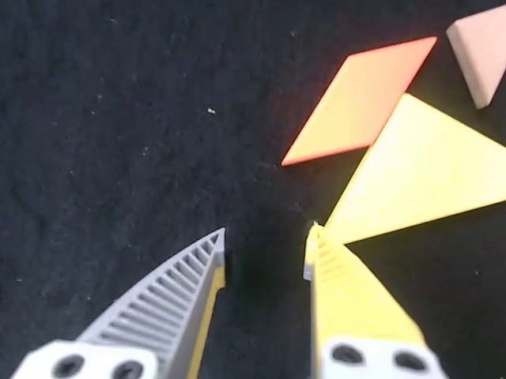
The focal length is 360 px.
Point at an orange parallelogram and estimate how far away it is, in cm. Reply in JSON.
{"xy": [360, 99], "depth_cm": 13.9}
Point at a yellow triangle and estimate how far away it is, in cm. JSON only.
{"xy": [428, 174], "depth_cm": 13.5}
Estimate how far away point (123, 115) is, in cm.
14.4
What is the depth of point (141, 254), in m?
0.140
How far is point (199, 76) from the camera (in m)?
0.144
